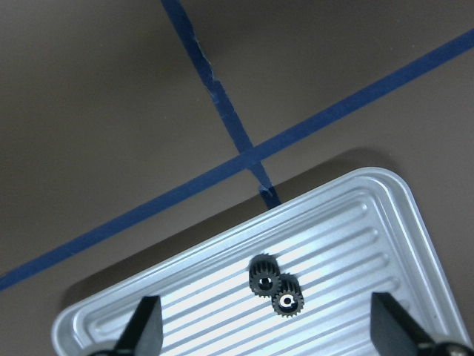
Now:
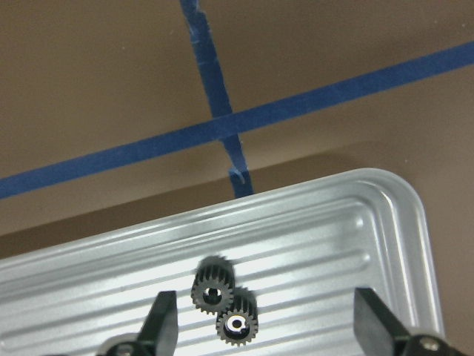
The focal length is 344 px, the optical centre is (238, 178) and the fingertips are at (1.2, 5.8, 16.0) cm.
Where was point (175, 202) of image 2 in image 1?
[224, 220]
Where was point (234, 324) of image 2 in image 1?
[285, 301]
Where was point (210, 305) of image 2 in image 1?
[265, 291]
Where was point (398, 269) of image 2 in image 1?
[401, 236]
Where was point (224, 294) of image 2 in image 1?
[273, 280]
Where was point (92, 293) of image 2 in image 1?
[175, 299]
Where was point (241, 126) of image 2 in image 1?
[261, 155]
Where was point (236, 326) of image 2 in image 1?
[287, 303]
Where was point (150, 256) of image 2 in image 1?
[213, 263]
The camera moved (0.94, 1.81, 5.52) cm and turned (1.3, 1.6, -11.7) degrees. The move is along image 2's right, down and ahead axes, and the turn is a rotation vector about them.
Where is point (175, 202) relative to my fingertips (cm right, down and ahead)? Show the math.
Match in image 1: (224, 220)
Lens distortion: small
Corrected for the turn = (224, 220) rotated by (-1.3, -1.6, 11.7) degrees = (205, 223)
Disparity in x = 205 − 175 = 30 px
Pixels from centre = 205 − 238 = -33 px
Depth = (focal length × move right − pixels from centre × move ahead) / disparity = (344 × 0.94 − (-33) × 5.52) / 30 = (323.36 − (-182.16)) / 30 = 505.52 / 30 = 16.9 cm
Right of the camera = (x − centre x) × depth / focal length = (175 − 238) × 16.9 / 344 = -3.1 cm
Down from the camera = (y − centre y) × depth / focal length = (202 − 178) × 16.9 / 344 = 1.2 cm
Offset = (right, down, depth) − fingertips = (-3.1, 1.2, 16.9) − (1.2, 5.8, 16.0) = (-4.3, -4.6, 0.9) cm
Between the fingers? no
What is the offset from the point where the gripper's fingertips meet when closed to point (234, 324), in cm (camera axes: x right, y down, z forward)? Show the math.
Match in image 1: (285, 301)
Lens distortion: small
Corrected for the turn = (285, 301) rotated by (-1.3, -1.6, 11.7) degrees = (249, 316)
Disparity in x = 249 − 234 = 15 px
Pixels from centre = 249 − 238 = 11 px
Depth = (focal length × move right − pixels from centre × move ahead) / disparity = (344 × 0.94 − 11 × 5.52) / 15 = (323.36 − 60.72) / 15 = 262.64 / 15 = 17.5 cm
Right of the camera = (x − centre x) × depth / focal length = (234 − 238) × 17.5 / 344 = -0.2 cm
Down from the camera = (y − centre y) × depth / focal length = (324 − 178) × 17.5 / 344 = 7.4 cm
Offset = (right, down, depth) − fingertips = (-0.2, 7.4, 17.5) − (1.2, 5.8, 16.0) = (-1.4, 1.6, 1.5) cm
Between the fingers? maybe
